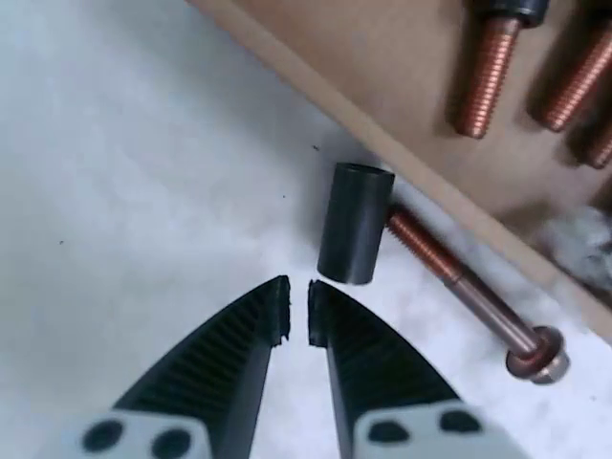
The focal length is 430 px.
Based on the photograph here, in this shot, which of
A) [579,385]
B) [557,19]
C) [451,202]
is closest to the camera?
[451,202]

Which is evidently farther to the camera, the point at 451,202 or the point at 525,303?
the point at 525,303

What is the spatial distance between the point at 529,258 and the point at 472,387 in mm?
72

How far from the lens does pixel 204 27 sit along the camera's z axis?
0.130 metres

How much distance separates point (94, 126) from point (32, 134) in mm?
21

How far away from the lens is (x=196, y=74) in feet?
0.436

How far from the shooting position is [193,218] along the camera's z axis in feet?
0.467

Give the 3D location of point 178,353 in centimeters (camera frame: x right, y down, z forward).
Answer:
(-3.1, 2.7, 9.6)

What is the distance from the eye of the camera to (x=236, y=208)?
0.141 m

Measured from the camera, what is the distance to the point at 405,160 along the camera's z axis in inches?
3.90

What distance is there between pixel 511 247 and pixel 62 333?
14.9cm

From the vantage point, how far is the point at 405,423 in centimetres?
7.5

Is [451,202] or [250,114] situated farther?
[250,114]

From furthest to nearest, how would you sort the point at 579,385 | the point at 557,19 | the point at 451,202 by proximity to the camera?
the point at 579,385 → the point at 557,19 → the point at 451,202

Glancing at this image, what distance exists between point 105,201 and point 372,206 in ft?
0.286

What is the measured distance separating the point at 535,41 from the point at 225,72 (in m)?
0.092

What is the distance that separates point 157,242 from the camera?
0.145 metres

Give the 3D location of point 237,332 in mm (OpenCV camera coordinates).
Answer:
(-19, 25, 106)

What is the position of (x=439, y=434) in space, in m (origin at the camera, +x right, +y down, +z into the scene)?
(0.021, 0.034, 0.072)

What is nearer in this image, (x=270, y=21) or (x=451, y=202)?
(x=451, y=202)

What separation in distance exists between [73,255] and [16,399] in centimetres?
6.4

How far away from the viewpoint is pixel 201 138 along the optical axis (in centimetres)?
13.7

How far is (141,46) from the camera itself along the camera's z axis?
13.2 cm
